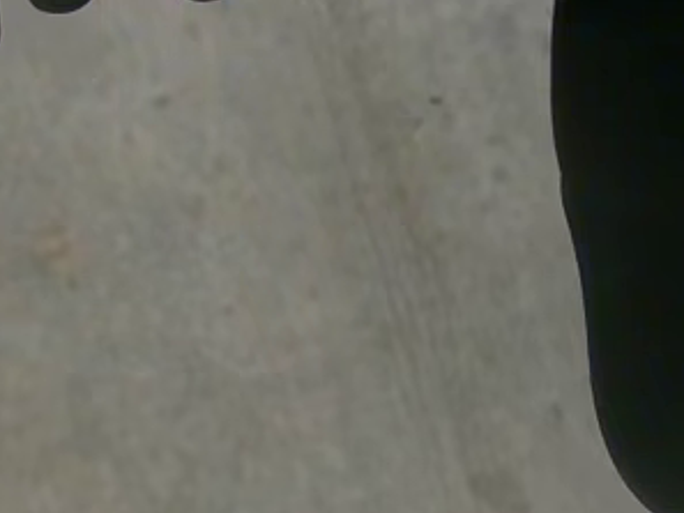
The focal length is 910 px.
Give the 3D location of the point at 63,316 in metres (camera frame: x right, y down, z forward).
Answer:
(-0.215, 0.046, 0.678)

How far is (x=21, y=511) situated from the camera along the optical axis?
664mm

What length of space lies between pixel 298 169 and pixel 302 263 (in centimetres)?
7.4

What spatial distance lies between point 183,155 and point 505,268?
27.7 cm

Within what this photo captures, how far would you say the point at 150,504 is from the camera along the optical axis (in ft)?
2.25

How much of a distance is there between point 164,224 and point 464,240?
24.2 centimetres

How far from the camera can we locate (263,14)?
2.371 ft

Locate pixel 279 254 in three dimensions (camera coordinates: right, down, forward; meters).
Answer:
(-0.050, -0.001, 0.719)

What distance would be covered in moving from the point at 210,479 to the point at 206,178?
238mm

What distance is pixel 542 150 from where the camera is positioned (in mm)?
774

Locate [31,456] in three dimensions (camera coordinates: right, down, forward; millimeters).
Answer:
(-240, 155, 668)

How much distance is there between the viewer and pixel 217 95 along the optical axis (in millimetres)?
712

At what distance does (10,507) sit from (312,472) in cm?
23.9

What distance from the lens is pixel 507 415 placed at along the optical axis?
0.76m

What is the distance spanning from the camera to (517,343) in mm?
761

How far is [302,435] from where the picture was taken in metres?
0.72

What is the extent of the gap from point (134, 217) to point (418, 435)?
11.33 inches

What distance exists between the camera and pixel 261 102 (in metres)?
0.72
